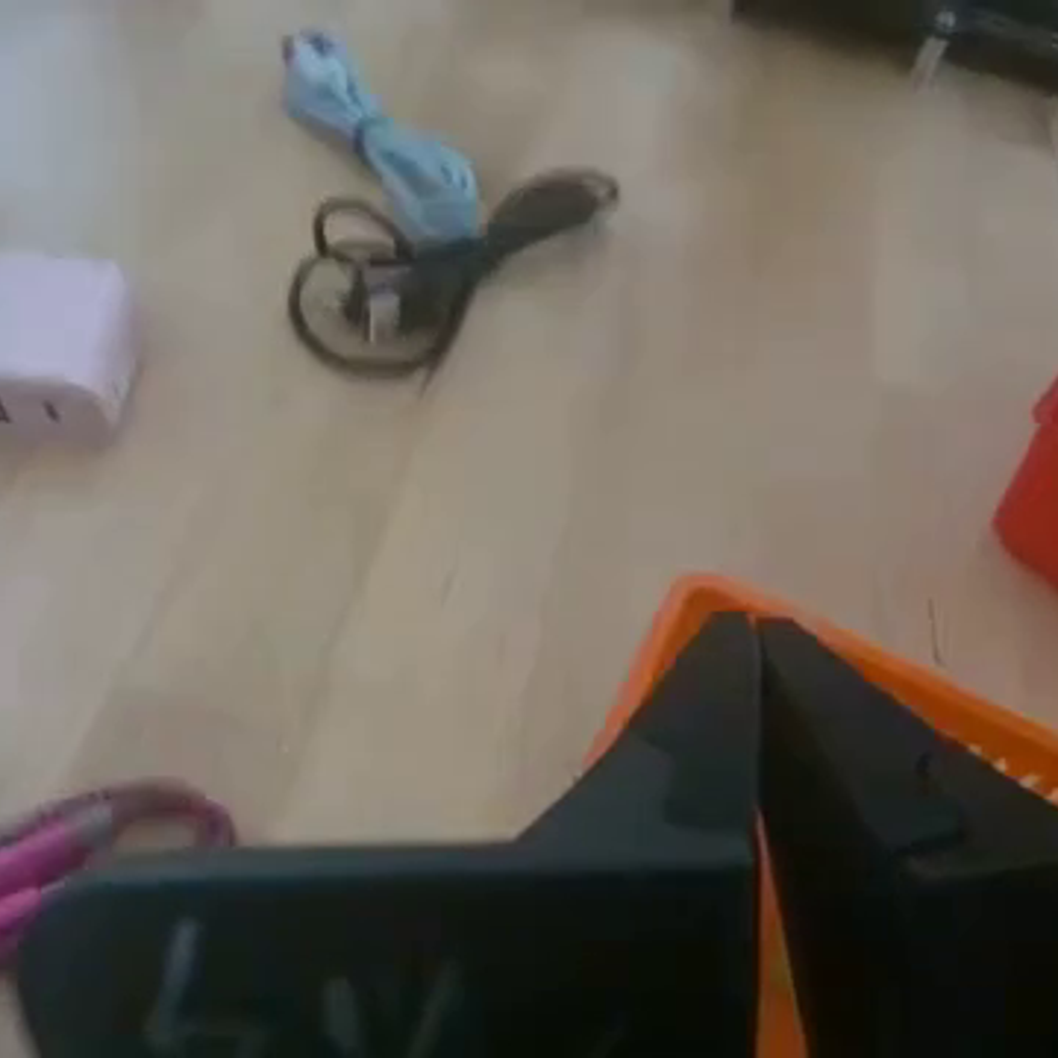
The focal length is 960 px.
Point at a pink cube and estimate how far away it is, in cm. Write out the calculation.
Location: (30, 348)
Edge pixels: (22, 442), (40, 255)
Size in pixels = √((40 - 22)² + (442 - 255)²) = 188 px
Real size ≈ 5.1 cm
Distance = focal length · real size / size in pixels = 960 · 5.1 / 188 = 26.0 cm
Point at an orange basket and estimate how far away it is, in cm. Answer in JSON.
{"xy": [1030, 747], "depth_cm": 21.4}
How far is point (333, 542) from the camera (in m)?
0.261
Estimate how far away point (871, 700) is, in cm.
8.5
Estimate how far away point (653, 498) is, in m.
0.294
